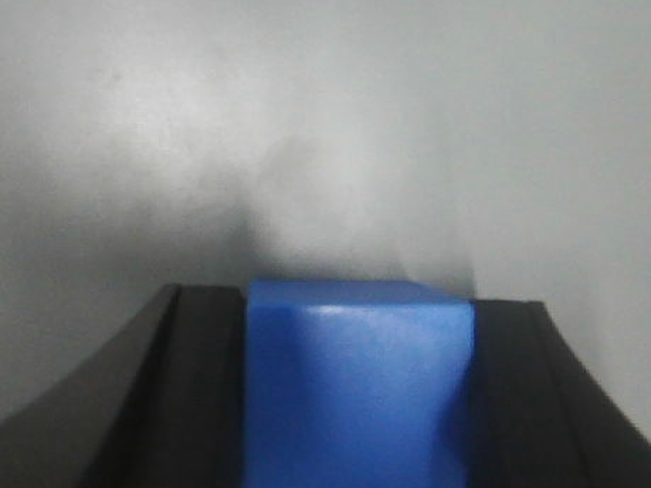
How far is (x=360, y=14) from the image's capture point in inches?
5.68

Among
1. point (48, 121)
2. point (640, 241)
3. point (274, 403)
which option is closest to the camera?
point (274, 403)

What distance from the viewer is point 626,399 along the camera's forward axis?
0.172m

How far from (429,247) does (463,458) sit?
0.056 meters

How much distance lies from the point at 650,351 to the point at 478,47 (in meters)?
0.078

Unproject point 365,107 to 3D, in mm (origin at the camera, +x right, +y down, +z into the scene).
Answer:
(8, -29, 147)

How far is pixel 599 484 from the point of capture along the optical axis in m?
0.075

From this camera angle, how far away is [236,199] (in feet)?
0.473

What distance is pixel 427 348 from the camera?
104 mm

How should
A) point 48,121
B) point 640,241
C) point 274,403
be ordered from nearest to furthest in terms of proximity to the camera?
point 274,403
point 48,121
point 640,241

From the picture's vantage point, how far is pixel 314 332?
10.3cm

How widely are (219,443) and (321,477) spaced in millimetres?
26

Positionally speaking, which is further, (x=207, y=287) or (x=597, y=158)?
(x=597, y=158)

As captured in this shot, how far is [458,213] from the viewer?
0.502 ft

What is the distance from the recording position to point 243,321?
0.356 ft

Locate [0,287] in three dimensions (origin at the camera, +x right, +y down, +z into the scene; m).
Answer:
(-0.063, 0.008, 0.138)

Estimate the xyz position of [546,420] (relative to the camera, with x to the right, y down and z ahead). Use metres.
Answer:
(0.027, 0.021, 0.087)

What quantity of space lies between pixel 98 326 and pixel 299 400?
57mm

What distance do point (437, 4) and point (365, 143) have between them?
0.109 ft

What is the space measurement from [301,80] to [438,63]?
30 millimetres

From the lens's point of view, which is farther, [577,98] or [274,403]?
[577,98]

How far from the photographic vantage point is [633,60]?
6.08 inches

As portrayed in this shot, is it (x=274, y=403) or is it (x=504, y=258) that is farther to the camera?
(x=504, y=258)
